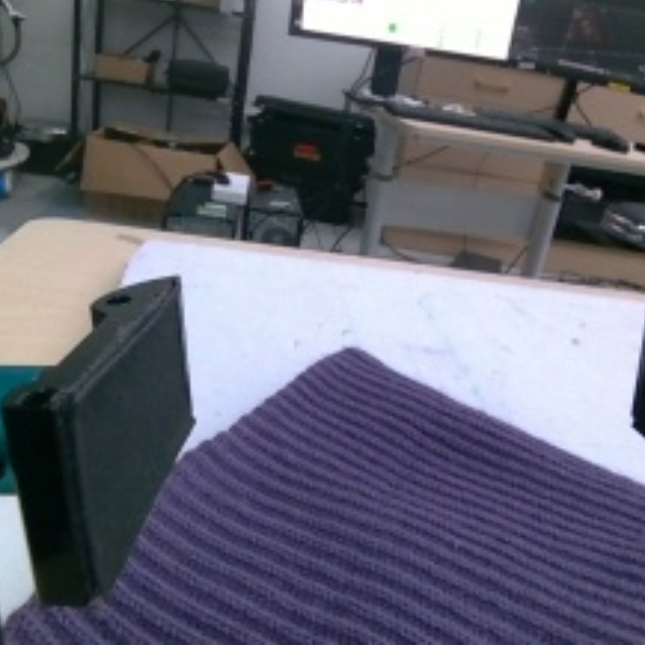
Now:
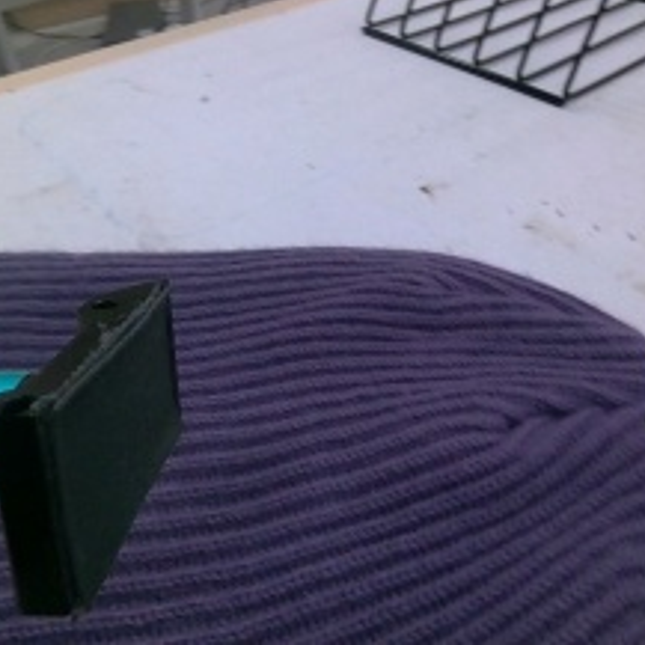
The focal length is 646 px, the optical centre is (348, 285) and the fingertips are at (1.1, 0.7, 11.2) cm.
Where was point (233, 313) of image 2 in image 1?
[590, 515]
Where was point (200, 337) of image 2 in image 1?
[555, 519]
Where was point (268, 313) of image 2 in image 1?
[627, 532]
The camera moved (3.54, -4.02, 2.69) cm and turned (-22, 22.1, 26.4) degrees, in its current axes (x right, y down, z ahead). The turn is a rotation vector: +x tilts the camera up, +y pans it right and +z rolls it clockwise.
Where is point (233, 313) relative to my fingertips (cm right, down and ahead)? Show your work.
In image 1: (590, 515)
Lens distortion: small
Corrected for the turn = (590, 515) rotated by (22, -22.1, -26.4) degrees = (346, 194)
Parallax in y = 194 − 313 = -119 px
Pixels from centre = 194 − 285 = -91 px
Depth = (focal length × move down − pixels from centre × move ahead) / parallax = (646 × (-4.02) − (-91) × 2.69) / (-119) = (-2596.92 − (-244.79)) / (-119) = -2352.13 / (-119) = 19.8 cm
Right of the camera = (x − centre x) × depth / focal length = (233 − 348) × 19.8 / 646 = -3.5 cm
Down from the camera = (y − centre y) × depth / focal length = (313 − 285) × 19.8 / 646 = 0.9 cm
From the fingertips = (right, down, depth) − fingertips = (-3.5, 0.9, 19.8) − (1.1, 0.7, 11.2) = (-4.6, 0.2, 8.6) cm
Would the fingertips close on that exact spot? no
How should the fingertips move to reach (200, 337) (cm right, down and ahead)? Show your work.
In image 1: (555, 519)
Lens distortion: small
Corrected for the turn = (555, 519) rotated by (22, -22.1, -26.4) degrees = (321, 211)
Parallax in y = 211 − 337 = -126 px
Pixels from centre = 211 − 285 = -74 px
Depth = (focal length × move down − pixels from centre × move ahead) / parallax = (646 × (-4.02) − (-74) × 2.69) / (-126) = (-2596.92 − (-199.06)) / (-126) = -2397.86 / (-126) = 19.0 cm
Right of the camera = (x − centre x) × depth / focal length = (200 − 348) × 19.0 / 646 = -4.4 cm
Down from the camera = (y − centre y) × depth / focal length = (337 − 285) × 19.0 / 646 = 1.5 cm
From the fingertips = (right, down, depth) − fingertips = (-4.4, 1.5, 19.0) − (1.1, 0.7, 11.2) = (-5.5, 0.8, 7.8) cm
Would the fingertips close on that exact spot? no
